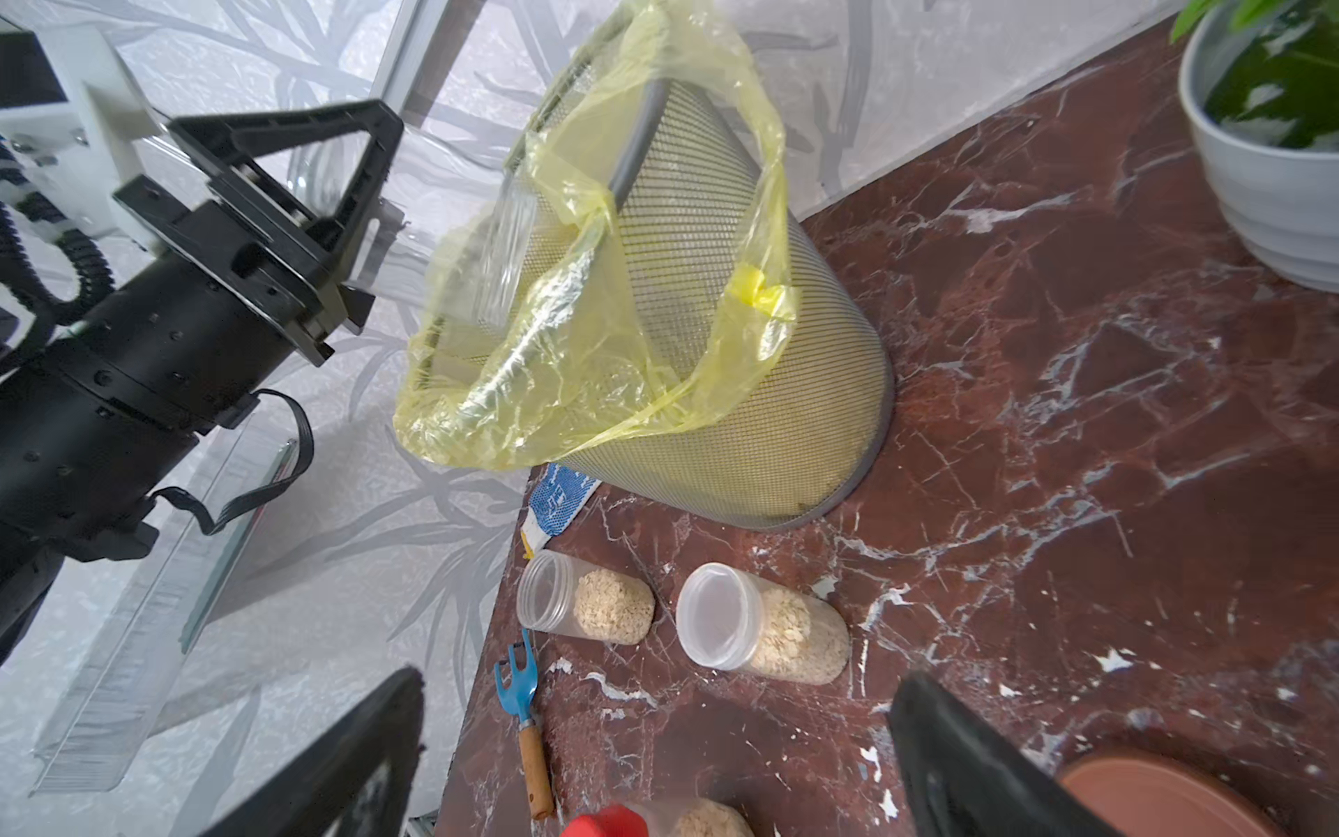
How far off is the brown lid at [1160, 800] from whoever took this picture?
8.3 in
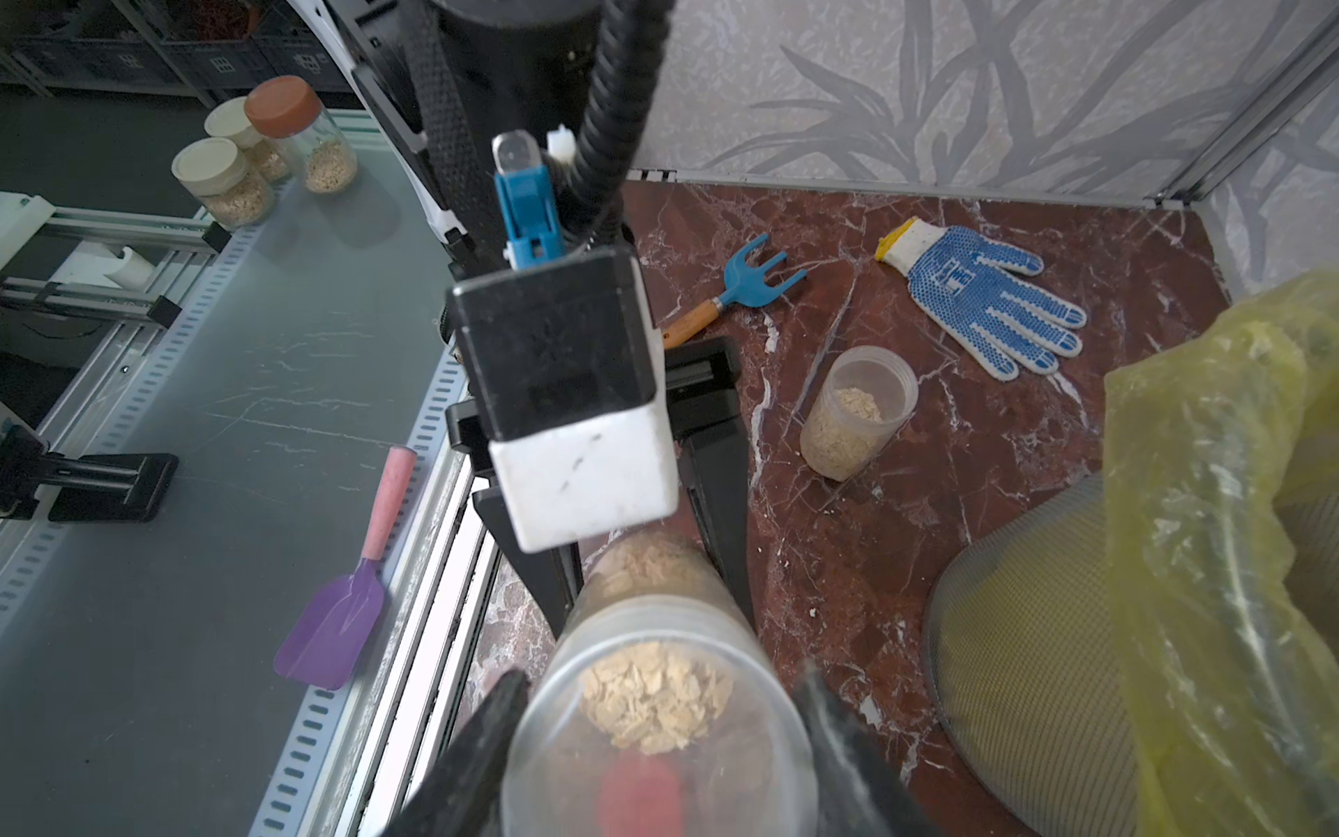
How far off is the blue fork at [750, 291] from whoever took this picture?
20.8 in
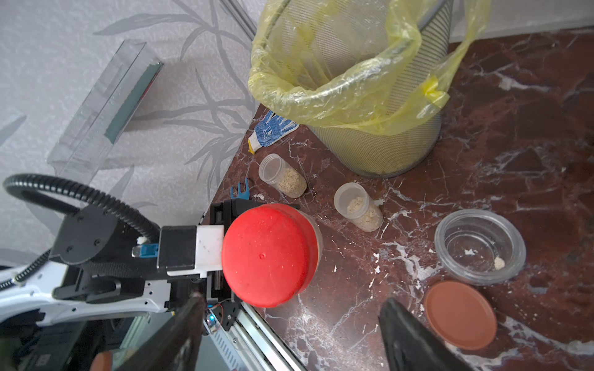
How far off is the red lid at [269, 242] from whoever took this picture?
5.6 in
